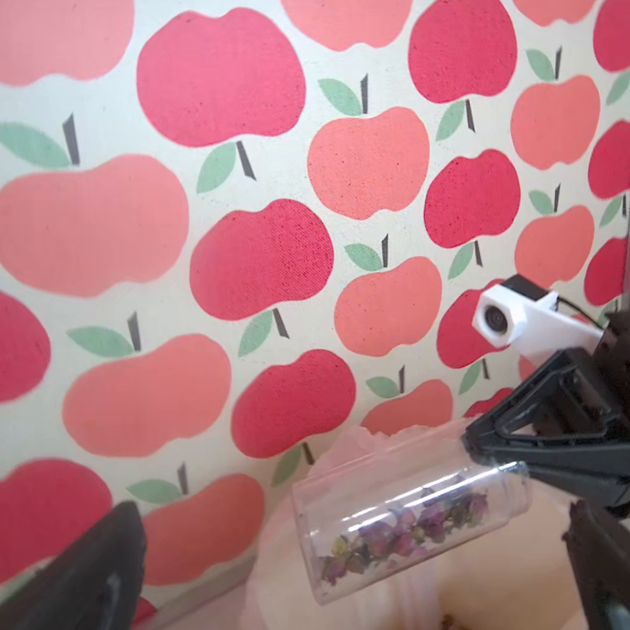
Is the moldy dried flower tea seen at (399, 530) less than 2 inches from where the fingers end?
Answer: No.
